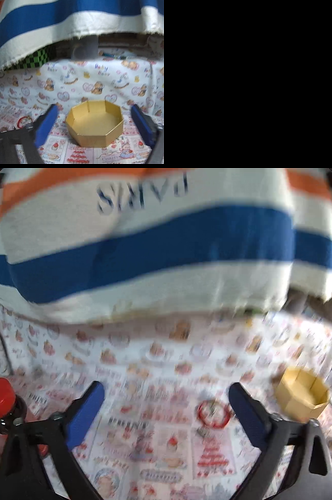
Prompt: does the camera sit more than 30 centimetres from the striped cloth located at x=78, y=7
Response: no

Prompt: am i right that the empty yellow octagonal box located at x=94, y=124 is further from camera than the spot at x=55, y=109
Response: yes

Prompt: What depth would a depth sensor at the camera report for the spot at x=51, y=35? Give it in cm.
Response: around 21.7 centimetres

Prompt: Estimate the true distance between the spot at x=116, y=133 and the striped cloth located at x=78, y=7. Give it in cm.
Response: around 24.6 centimetres

Prompt: closest to cam between the spot at x=72, y=86 and the spot at x=116, y=133?
Response: the spot at x=116, y=133

Prompt: What's the camera's distance to the spot at x=134, y=10? Give it in cm.
Response: around 19.0 centimetres

Prompt: Give me the direct distance from the spot at x=123, y=140 to the spot at x=51, y=35. Give it in cm.
Response: around 28.2 centimetres

Prompt: What's the camera's distance to the spot at x=100, y=96? Give it in cm.
Response: around 26.8 centimetres

